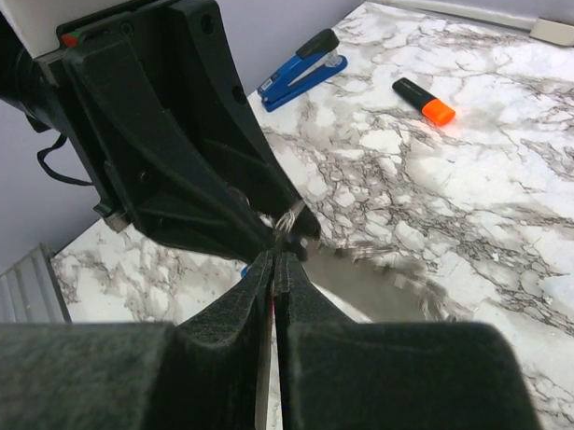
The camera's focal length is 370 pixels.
The estimated depth of the surface at (538, 167) from the camera is 38.1 cm.
As the crow flies, the surface at (538, 167) to the surface at (528, 150) is 2.5 cm.
The camera is separated from the surface at (122, 193) by 17.1 cm.
From the viewpoint of this photo, the surface at (528, 150) is 39.5 cm away.
